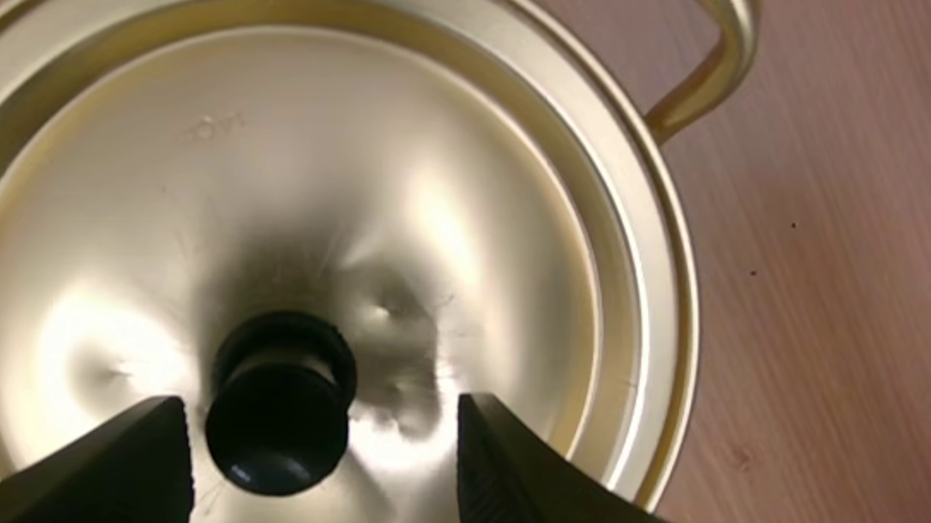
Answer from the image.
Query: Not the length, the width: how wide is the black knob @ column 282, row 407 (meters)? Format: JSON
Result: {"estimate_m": 0.02}
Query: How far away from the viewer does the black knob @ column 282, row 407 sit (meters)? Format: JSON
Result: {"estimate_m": 0.11}
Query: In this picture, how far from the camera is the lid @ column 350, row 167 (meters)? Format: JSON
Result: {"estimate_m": 0.13}
